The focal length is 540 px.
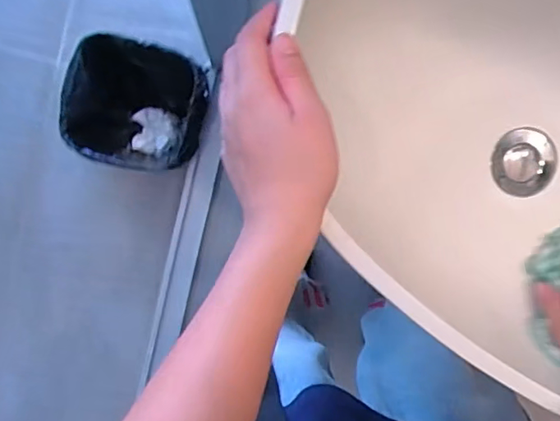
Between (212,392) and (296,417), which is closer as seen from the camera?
(212,392)

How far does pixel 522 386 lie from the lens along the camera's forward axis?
13.78 inches

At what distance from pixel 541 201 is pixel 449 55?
157 mm

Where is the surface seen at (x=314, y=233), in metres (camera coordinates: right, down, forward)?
(0.019, 0.013, 0.299)

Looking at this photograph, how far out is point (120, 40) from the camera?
0.93 m

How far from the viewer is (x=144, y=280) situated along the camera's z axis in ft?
4.60

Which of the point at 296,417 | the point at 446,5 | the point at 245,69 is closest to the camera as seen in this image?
the point at 245,69

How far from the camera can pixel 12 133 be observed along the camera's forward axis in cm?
119.2

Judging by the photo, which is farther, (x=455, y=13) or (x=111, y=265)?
(x=111, y=265)

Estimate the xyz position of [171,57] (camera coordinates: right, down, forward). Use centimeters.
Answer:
(-19.1, -26.7, 95.2)

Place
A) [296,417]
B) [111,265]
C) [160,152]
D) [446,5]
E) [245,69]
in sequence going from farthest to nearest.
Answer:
[111,265] > [160,152] > [446,5] > [296,417] > [245,69]

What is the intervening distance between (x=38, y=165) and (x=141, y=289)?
1.356 feet

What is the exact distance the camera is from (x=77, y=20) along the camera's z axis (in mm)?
1194

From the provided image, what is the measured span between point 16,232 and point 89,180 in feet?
0.71

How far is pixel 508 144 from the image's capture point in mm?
483

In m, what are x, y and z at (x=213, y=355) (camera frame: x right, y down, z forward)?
(-0.032, 0.069, 0.259)

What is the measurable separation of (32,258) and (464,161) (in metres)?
1.12

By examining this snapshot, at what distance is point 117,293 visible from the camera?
4.710 feet

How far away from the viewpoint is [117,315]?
4.969ft

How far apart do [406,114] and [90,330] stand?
1.26m

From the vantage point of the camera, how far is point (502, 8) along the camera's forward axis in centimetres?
45.7

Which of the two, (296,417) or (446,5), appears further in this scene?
(446,5)

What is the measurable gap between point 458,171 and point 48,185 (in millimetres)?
1000
